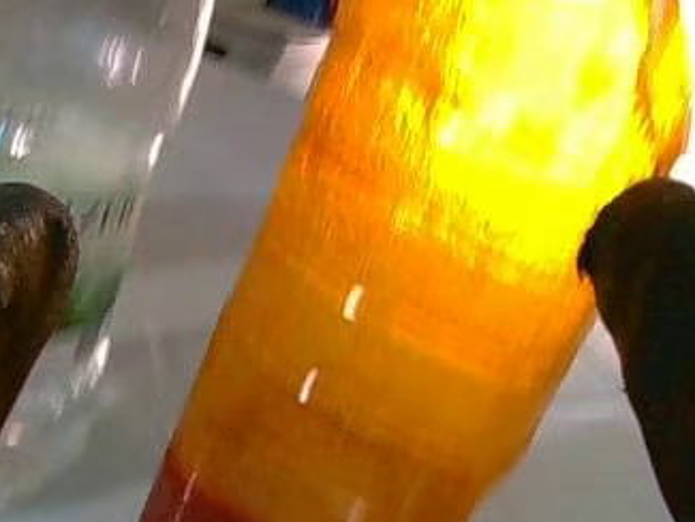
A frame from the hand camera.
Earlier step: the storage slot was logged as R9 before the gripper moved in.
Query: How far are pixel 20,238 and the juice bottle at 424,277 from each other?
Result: 5.4 centimeters
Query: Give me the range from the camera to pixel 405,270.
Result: 11.8 centimeters
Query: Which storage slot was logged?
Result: The logged storage slot was R9.
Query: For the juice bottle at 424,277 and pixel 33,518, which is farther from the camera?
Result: pixel 33,518
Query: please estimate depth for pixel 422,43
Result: 11.1 centimeters
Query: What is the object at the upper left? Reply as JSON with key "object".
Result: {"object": "clear see-through container"}
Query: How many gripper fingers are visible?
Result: Two
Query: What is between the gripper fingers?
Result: An orange, see-through bottle
